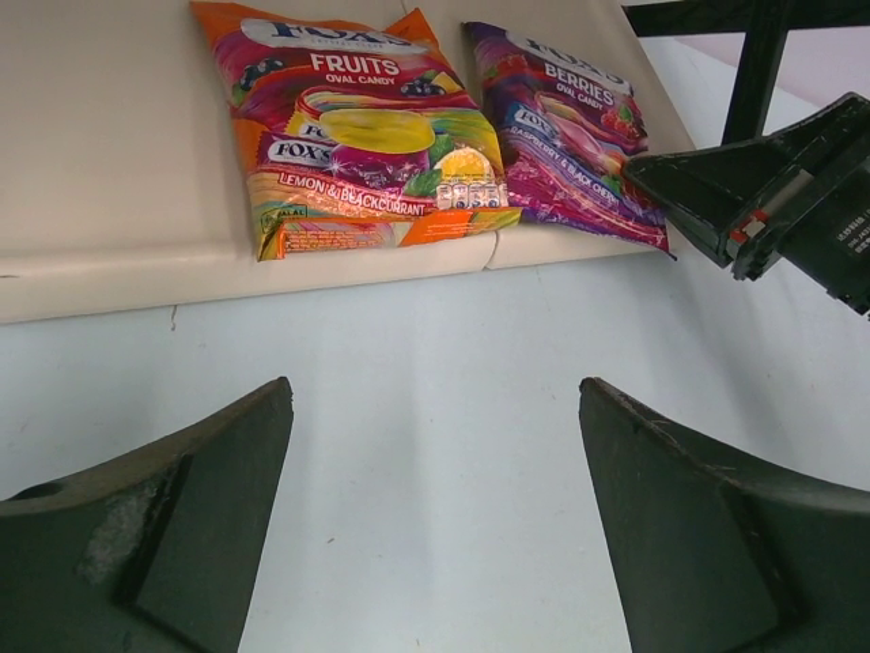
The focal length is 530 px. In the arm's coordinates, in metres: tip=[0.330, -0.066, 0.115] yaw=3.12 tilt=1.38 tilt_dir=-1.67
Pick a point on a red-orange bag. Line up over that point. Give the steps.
Red-orange bag: pixel (367, 136)
Where the gripper would land: (342, 474)
Offset right in the picture ≈ -0.016 m (measured parallel to the ground, though from here the point appears right of the landing spot)
Offset up in the picture ≈ 0.135 m
Picture right, in the arm's axes = (cos(yaw), sin(yaw)) = (cos(3.12), sin(3.12)) = (-1.000, 0.022)
Picture up, in the arm's axes = (-sin(yaw), cos(yaw)) = (-0.022, -1.000)
Move = offset right × picture right + offset up × picture up = -0.016 × (-1.000, 0.022) + 0.135 × (-0.022, -1.000) = (0.013, -0.135) m
New position = tip + move = (0.330, -0.066) + (0.013, -0.135) = (0.343, -0.201) m
Distance to move = √(0.013² + (-0.135)²) = 0.136 m
Lined up already (within 0.02 m)? 0.136 ≥ 0.02, so no
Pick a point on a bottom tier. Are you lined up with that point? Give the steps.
Bottom tier: pixel (109, 163)
Where the gripper would land: (342, 474)
Offset right in the picture ≈ -0.119 m
Offset up in the picture ≈ 0.115 m
Picture right, in the arm's axes = (cos(yaw), sin(yaw)) = (cos(3.12), sin(3.12)) = (-1.000, 0.022)
Picture up, in the arm's axes = (-sin(yaw), cos(yaw)) = (-0.022, -1.000)
Move = offset right × picture right + offset up × picture up = -0.119 × (-1.000, 0.022) + 0.115 × (-0.022, -1.000) = (0.116, -0.118) m
New position = tip + move = (0.330, -0.066) + (0.116, -0.118) = (0.446, -0.184) m
Distance to move = √(0.116² + (-0.118)²) = 0.165 m
Lined up (within 0.02 m)? 0.165 ≥ 0.02, so no
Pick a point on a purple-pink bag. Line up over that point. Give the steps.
Purple-pink bag: pixel (571, 129)
Where the gripper would land: (342, 474)
Offset right in the picture ≈ 0.109 m
Offset up in the picture ≈ 0.201 m
Picture right, in the arm's axes = (cos(yaw), sin(yaw)) = (cos(3.12), sin(3.12)) = (-1.000, 0.022)
Picture up, in the arm's axes = (-sin(yaw), cos(yaw)) = (-0.022, -1.000)
Move = offset right × picture right + offset up × picture up = 0.109 × (-1.000, 0.022) + 0.201 × (-0.022, -1.000) = (-0.113, -0.199) m
New position = tip + move = (0.330, -0.066) + (-0.113, -0.199) = (0.217, -0.265) m
Distance to move = √((-0.113)² + (-0.199)²) = 0.229 m
Lined up already (within 0.02 m)? 0.229 ≥ 0.02, so no
